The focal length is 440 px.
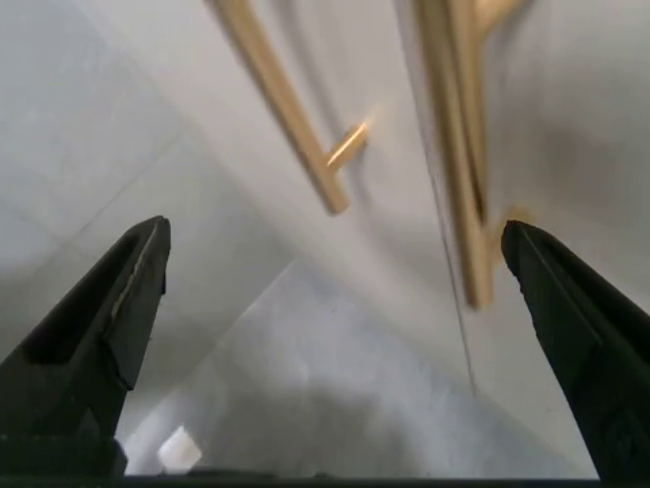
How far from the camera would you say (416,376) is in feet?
2.274

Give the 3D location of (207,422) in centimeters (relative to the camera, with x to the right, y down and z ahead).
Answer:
(-22.3, 33.8, 82.8)

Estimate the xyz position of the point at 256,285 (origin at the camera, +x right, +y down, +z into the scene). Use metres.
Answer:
(-0.130, 0.078, 0.830)

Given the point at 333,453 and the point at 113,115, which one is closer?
the point at 113,115

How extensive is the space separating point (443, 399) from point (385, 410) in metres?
0.092

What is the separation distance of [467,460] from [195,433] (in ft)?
1.632

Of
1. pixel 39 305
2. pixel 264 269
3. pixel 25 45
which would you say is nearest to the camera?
pixel 25 45

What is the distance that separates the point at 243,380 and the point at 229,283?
191mm

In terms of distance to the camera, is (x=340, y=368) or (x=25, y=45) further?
(x=340, y=368)

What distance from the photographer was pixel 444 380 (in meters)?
0.674

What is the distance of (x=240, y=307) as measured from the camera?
83.6 centimetres

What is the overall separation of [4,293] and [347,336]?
0.505 m

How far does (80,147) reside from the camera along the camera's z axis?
1.588 ft

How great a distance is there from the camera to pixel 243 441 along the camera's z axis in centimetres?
77.9

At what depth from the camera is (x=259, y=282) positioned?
0.833 metres

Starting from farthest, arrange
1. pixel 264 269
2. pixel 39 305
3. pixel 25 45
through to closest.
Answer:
pixel 264 269 > pixel 39 305 > pixel 25 45

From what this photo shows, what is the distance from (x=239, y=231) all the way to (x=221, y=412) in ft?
1.169

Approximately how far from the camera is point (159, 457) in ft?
2.791

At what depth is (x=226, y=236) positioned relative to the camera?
711mm

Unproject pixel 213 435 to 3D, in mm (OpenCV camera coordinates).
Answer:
(-208, 356, 811)

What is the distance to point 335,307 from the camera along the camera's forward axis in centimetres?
79.6

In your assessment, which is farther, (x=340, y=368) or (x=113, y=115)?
(x=340, y=368)

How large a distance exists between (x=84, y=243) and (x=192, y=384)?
0.422m
